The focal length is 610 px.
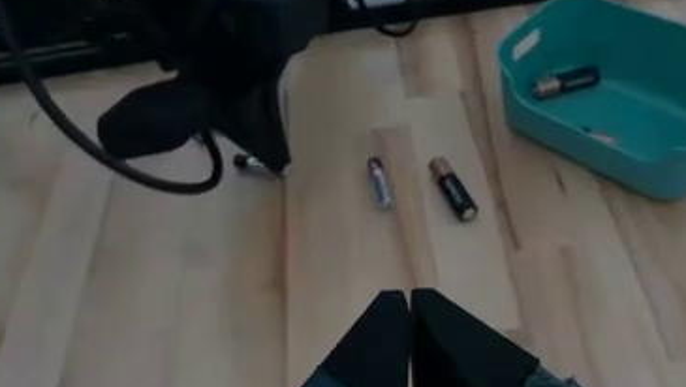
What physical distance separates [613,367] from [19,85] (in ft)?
1.773

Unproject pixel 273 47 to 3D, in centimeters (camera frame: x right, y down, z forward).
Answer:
(-3.9, -8.2, 34.9)

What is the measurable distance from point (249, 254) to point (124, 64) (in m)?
0.262

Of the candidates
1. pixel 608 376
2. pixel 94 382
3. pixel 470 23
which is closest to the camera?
pixel 608 376

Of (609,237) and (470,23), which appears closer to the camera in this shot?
(609,237)

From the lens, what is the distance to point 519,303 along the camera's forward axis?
0.351 metres

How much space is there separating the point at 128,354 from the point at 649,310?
302 millimetres

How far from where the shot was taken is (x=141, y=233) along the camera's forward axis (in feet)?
1.396

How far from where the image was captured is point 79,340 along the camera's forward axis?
374 millimetres

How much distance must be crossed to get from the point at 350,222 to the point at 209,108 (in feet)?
0.400

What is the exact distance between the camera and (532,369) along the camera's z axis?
0.240 feet

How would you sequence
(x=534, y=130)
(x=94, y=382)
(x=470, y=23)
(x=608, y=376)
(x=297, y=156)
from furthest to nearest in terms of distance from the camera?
(x=470, y=23), (x=297, y=156), (x=534, y=130), (x=94, y=382), (x=608, y=376)

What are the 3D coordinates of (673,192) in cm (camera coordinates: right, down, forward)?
(20.1, 0.0, 37.1)

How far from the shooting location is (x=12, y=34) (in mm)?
295

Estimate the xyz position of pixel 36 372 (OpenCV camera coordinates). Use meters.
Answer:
(-0.185, 0.108, 0.363)

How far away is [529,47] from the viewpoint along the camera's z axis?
44.0cm

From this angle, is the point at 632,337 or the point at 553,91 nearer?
the point at 632,337

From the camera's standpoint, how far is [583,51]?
45.3 centimetres

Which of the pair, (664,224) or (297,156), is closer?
(664,224)

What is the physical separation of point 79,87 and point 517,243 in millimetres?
403

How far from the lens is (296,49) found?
13.94 inches

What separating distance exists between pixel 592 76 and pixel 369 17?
19.7 cm

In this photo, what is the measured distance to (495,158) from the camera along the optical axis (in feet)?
1.397
